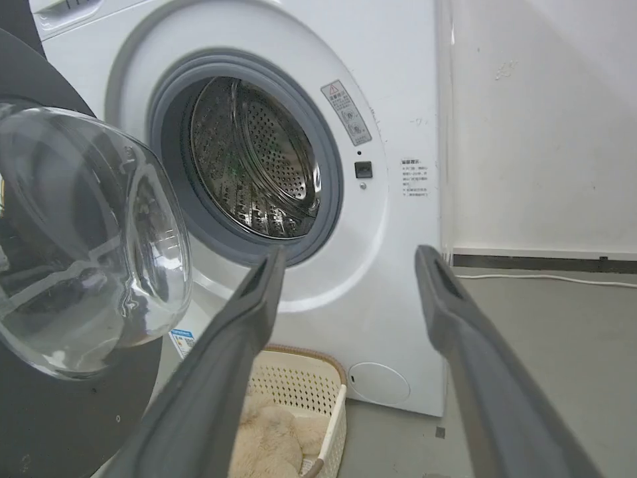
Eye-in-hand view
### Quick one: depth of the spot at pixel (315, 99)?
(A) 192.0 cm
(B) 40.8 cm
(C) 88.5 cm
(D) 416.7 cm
B

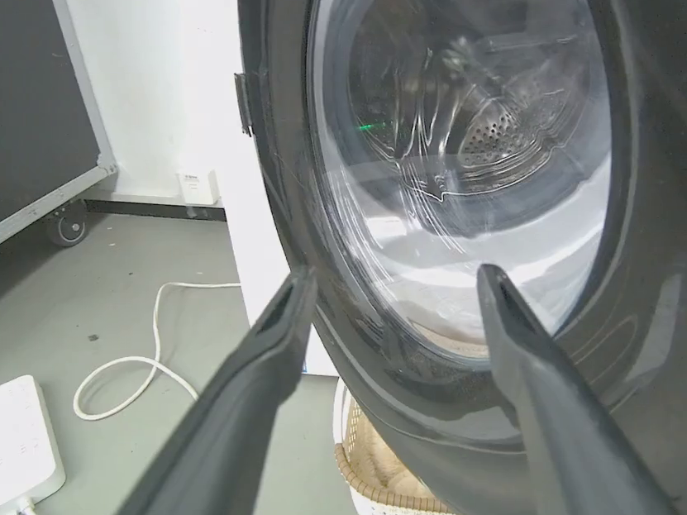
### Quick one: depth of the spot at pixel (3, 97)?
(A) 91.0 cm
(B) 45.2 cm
A

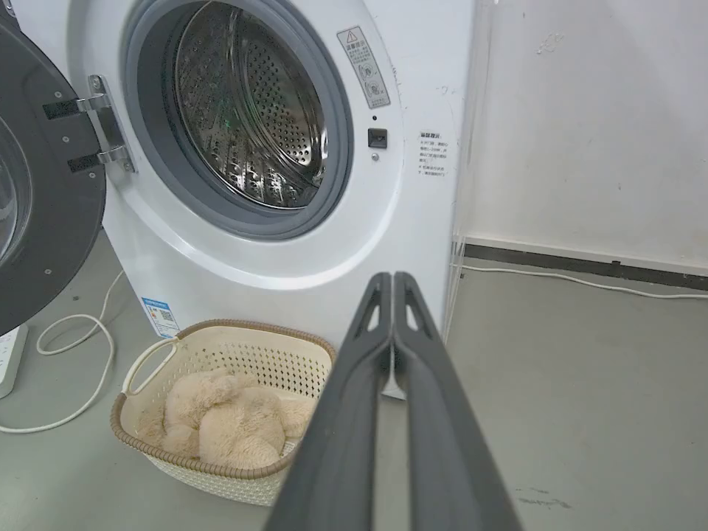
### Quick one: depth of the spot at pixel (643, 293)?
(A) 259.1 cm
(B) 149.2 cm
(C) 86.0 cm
C

